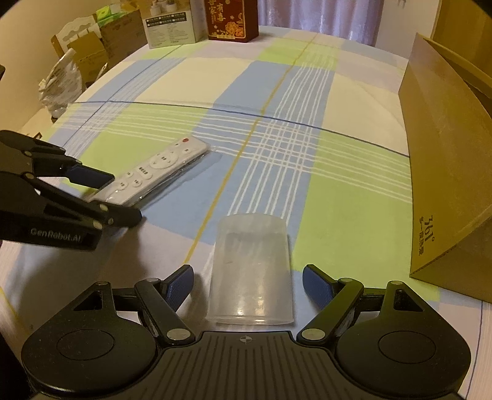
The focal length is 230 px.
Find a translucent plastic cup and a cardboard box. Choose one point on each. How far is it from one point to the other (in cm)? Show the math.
Translucent plastic cup: pixel (251, 282), depth ≈ 12.5 cm
Cardboard box: pixel (443, 220), depth ≈ 12.3 cm
Difference in the image plane ≈ 14.6 cm
Depth difference = 12.5 - 12.3 = 0.2 cm
Total distance = √(difference in the image plane² + depth difference²) = √(14.6² + 0.2²) = 14.6 cm
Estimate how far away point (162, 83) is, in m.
0.331
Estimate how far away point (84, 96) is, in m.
0.355
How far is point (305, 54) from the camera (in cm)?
36.6
